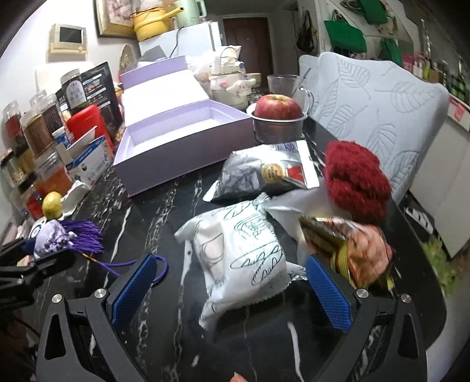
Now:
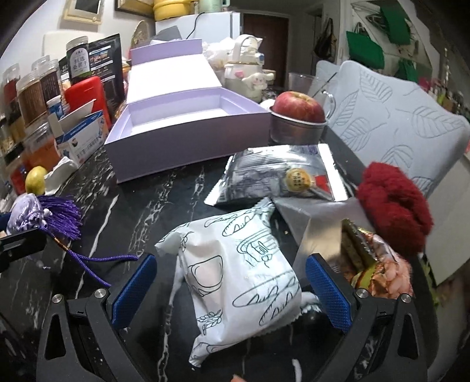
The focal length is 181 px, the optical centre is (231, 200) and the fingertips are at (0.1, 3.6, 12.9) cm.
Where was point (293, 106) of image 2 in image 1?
[270, 108]
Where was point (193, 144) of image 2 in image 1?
[189, 155]
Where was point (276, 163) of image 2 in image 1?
[254, 161]
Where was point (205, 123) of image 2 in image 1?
[197, 136]
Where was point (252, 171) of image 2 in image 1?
[236, 169]
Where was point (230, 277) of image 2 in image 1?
[228, 248]
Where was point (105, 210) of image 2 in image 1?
[121, 221]
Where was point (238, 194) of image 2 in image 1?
[227, 189]
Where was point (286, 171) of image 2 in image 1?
[262, 166]
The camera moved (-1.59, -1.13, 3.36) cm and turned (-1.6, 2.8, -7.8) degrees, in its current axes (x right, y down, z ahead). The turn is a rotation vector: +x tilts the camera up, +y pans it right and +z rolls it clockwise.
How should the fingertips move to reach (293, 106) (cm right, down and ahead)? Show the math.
In image 1: (270, 108)
Lens distortion: too large to triangulate
Depth by eye ≈ 20.3 cm
Right of the camera ≈ 8.1 cm
Down from the camera ≈ -12.3 cm
Offset = (right, down, depth) − fingertips = (8.1, -12.3, 20.3) − (0.1, 3.6, 12.9) = (8.0, -15.9, 7.4) cm
Would the fingertips close on that exact spot? no
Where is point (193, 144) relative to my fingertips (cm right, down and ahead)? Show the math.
In image 1: (189, 155)
Lens distortion: small
Corrected for the turn = (189, 155) rotated by (1.6, -2.8, 7.8) degrees = (186, 143)
Disparity in x = 186 − 193 = -7 px, too small to triangulate
Depth by eye ≈ 21.2 cm
Right of the camera ≈ -4.7 cm
Down from the camera ≈ -6.9 cm
Offset = (right, down, depth) − fingertips = (-4.7, -6.9, 21.2) − (0.1, 3.6, 12.9) = (-4.8, -10.5, 8.3) cm
Would the fingertips close on that exact spot? no
